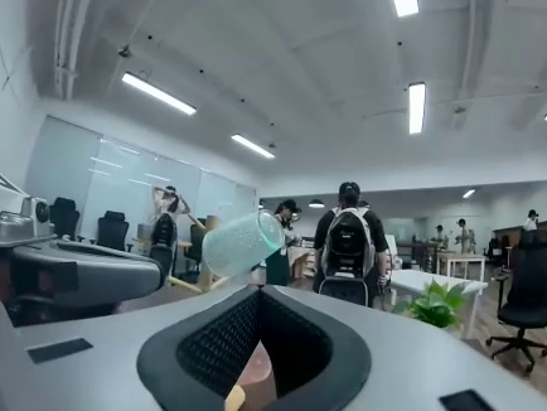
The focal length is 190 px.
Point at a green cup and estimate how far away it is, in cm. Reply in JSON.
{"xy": [240, 241], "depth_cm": 23.0}
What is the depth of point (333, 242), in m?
1.271
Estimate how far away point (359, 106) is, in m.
3.390
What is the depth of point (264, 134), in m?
4.830
